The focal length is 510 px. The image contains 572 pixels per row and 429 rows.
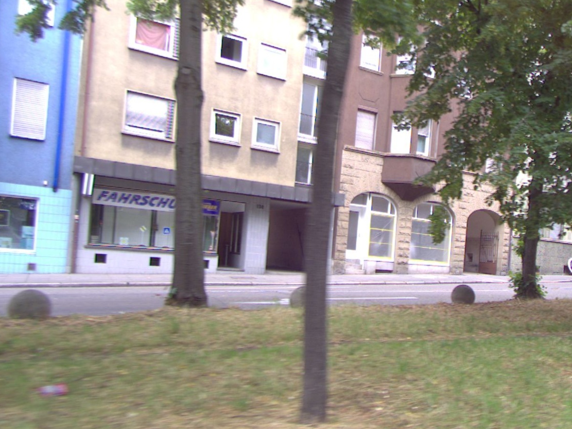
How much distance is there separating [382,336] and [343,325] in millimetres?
563

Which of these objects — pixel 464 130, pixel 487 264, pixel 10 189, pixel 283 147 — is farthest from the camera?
pixel 487 264

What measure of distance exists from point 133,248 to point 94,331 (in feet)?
38.9

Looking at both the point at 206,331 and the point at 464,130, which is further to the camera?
the point at 464,130

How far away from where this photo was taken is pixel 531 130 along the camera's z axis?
8.43 metres

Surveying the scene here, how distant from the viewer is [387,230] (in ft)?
71.4

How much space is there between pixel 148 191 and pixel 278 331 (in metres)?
12.6

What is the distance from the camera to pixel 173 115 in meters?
7.64

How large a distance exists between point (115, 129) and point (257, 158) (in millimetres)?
4716

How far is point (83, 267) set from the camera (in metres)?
16.7

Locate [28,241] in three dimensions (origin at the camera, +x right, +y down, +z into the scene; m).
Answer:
(-7.59, 0.82, 16.31)

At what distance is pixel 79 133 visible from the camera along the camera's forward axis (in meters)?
16.7

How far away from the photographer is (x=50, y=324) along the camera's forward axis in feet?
20.3

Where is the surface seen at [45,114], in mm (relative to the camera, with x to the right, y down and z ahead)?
(-7045, -2811, 16422)

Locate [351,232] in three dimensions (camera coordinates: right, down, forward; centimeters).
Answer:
(285, 74, 2160)

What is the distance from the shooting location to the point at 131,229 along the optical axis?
18.2 metres

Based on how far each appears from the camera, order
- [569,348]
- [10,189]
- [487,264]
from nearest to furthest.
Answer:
[569,348]
[10,189]
[487,264]

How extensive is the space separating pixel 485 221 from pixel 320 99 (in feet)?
77.9

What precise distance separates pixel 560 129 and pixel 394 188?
558 inches

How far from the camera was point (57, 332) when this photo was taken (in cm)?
585

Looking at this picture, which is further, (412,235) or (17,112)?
(412,235)

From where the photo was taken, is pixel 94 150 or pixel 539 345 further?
pixel 94 150

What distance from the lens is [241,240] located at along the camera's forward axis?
18903mm
